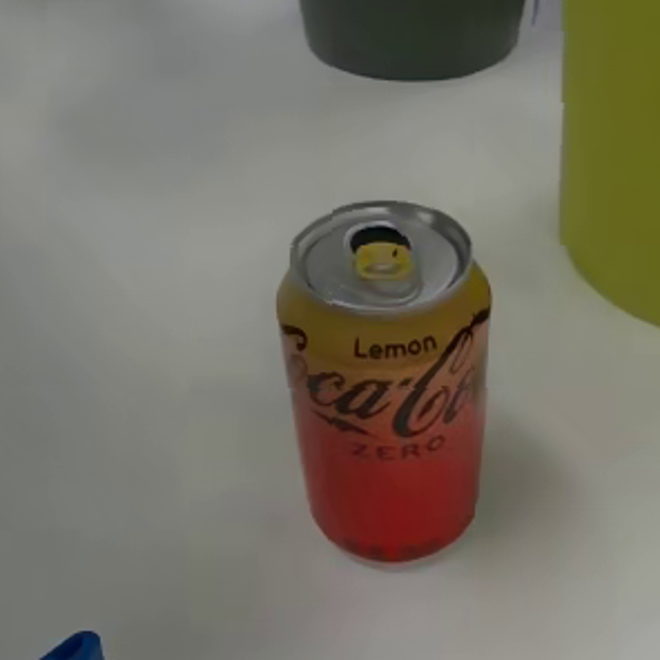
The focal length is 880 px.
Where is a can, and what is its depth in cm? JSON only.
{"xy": [384, 413], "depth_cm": 26.4}
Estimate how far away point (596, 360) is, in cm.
41.1
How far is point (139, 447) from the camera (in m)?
0.37
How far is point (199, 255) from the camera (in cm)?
46.8
